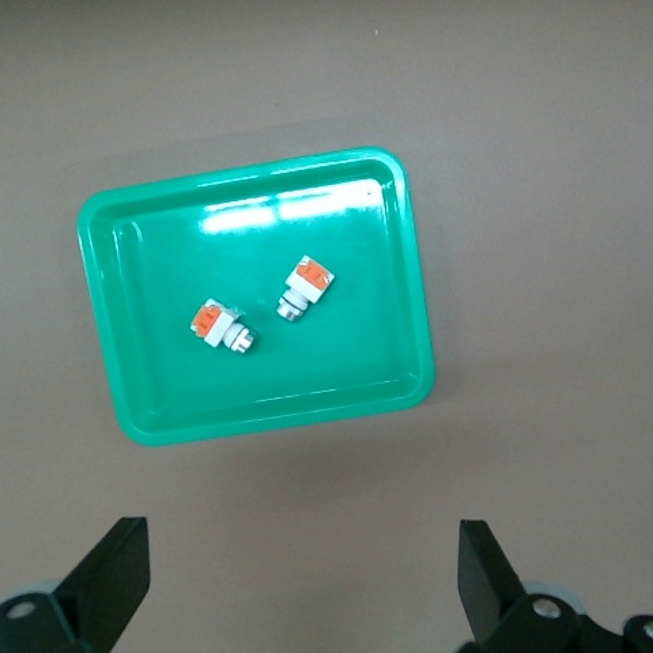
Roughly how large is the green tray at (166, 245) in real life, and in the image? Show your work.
Physical size ≈ 32.7 cm
Edges: (97, 322), (419, 272)
Size in pixels = sqrt((419 - 97)^2 + (322 - 272)^2) = 326 px
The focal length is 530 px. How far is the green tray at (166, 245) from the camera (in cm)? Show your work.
Depth = focal length * physical size / size in pixels = 530 * 32.7 / 326 = 53.2 cm
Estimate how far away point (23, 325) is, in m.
0.56
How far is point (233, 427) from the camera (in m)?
0.54
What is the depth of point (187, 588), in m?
0.60
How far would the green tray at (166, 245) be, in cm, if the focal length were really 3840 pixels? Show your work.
Depth = focal length * physical size / size in pixels = 3840 * 32.7 / 326 = 385.2 cm
